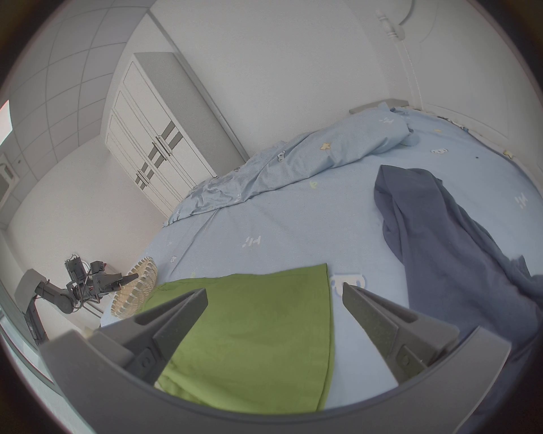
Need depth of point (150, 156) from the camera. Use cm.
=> 126.9 cm
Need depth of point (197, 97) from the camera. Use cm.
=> 112.6 cm
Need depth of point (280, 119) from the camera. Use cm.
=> 123.3 cm
